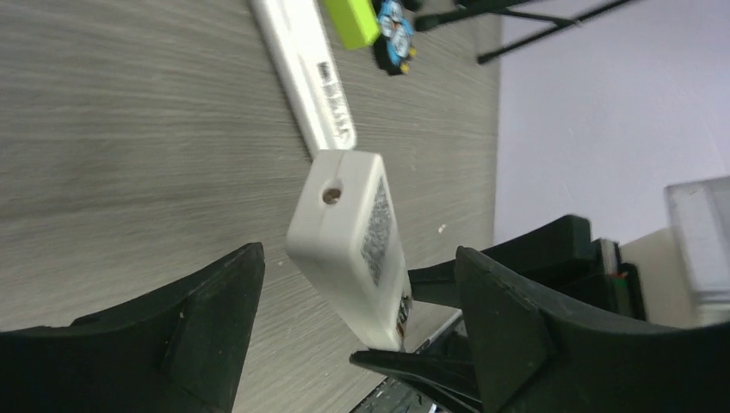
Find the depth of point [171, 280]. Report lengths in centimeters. Approx. 20.8 cm.
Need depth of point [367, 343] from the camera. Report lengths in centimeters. Approx. 18.0 cm.
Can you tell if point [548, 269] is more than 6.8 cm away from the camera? Yep.
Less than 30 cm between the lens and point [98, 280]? Yep.
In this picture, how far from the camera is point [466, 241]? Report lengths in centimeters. Approx. 62.8 cm.
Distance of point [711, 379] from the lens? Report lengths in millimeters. Approx. 45 mm.
